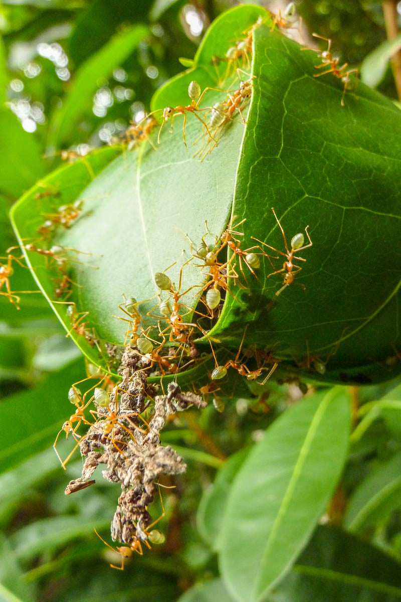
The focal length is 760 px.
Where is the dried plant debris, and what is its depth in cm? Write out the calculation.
Location: (132, 447)
Edges: (121, 541), (133, 351)
Apparent span = sqrt((133 - 121)^2 + (541 - 351)^2) = 190 px
Real span: about 2.5 cm
Depth = focal length * real span / apparent span = 760 * 2.5 / 190 = 10.0 cm
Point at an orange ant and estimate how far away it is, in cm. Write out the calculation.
Location: (74, 418)
Edges: (61, 465), (85, 379)
Apparent span = sqrt((85 - 61)^2 + (465 - 379)^2) = 89 px
Real span: about 1.3 cm
Depth = focal length * real span / apparent span = 760 * 1.3 / 89 = 11.1 cm
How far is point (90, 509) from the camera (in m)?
0.222
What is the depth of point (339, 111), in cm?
10.8
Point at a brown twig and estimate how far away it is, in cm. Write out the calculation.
Location: (204, 436)
Edges: (185, 414), (222, 459)
Apparent span = sqrt((222 - 185)^2 + (459 - 414)^2) = 58 px
Real span: about 1.7 cm
Depth = focal length * real span / apparent span = 760 * 1.7 / 58 = 22.3 cm
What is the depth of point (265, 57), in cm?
10.3
